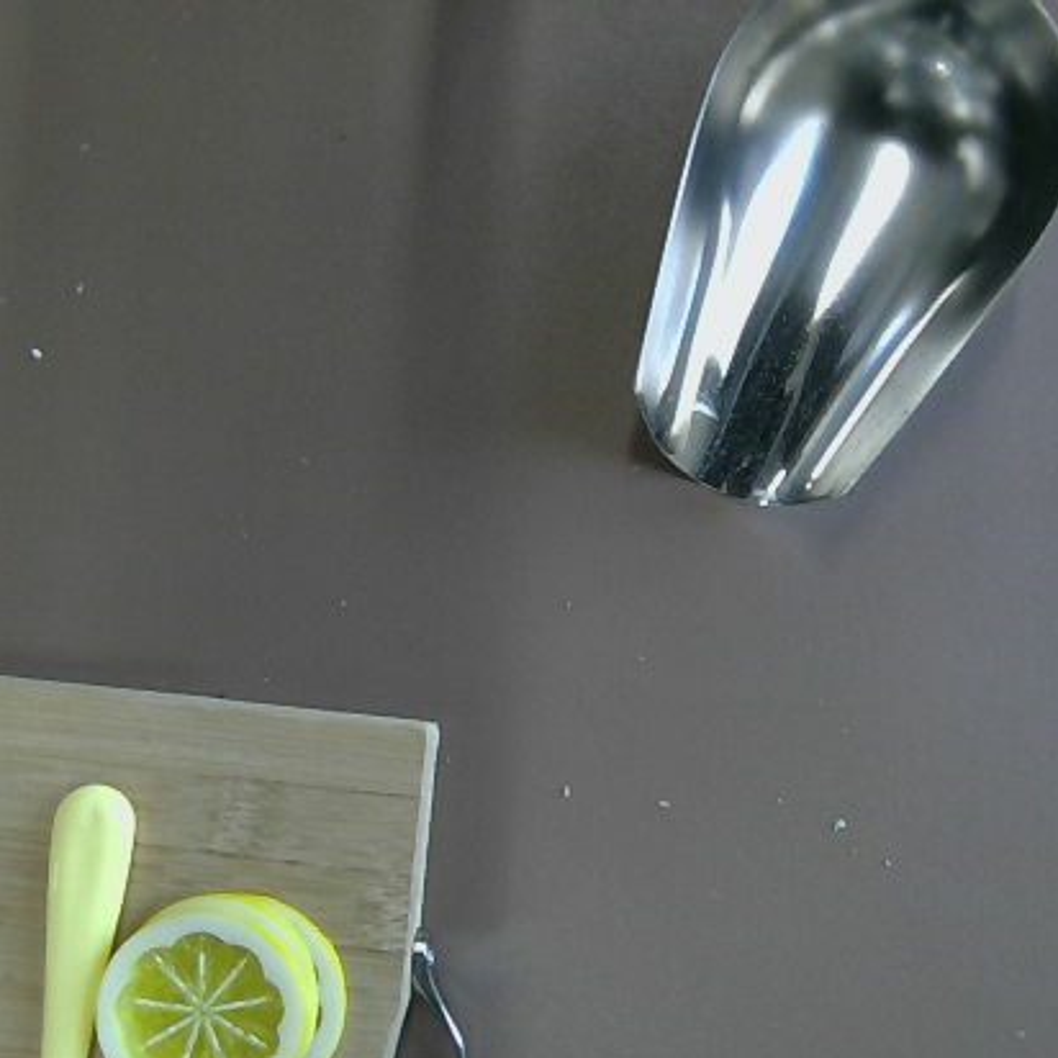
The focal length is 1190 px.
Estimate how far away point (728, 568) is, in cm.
35.1
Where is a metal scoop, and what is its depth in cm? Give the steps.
Pixel: (884, 142)
Edge pixels: (678, 194), (1008, 282)
Apparent span = sqrt((1008 - 678)**2 + (282 - 194)**2) = 342 px
Physical span ~ 9.2 cm
Depth = focal length * physical span / apparent span = 1190 * 9.2 / 342 = 32.0 cm
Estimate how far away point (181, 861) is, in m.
0.339
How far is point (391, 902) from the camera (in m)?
0.338
